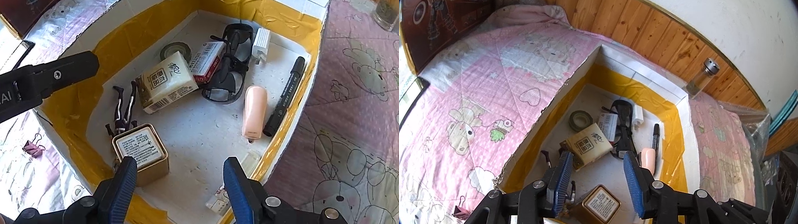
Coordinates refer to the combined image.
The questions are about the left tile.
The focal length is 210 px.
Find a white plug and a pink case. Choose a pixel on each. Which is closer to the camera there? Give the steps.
White plug: at (261, 42), depth ≈ 27.0 cm
Pink case: at (254, 111), depth ≈ 22.1 cm
Compare the depths: 22.1 < 27.0
Closer to the camera: pink case
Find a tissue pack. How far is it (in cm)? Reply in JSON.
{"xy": [167, 88], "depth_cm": 25.5}
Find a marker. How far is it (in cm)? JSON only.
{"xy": [285, 94], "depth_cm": 24.5}
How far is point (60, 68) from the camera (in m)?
0.108
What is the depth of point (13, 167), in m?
0.286
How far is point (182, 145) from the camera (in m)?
0.254
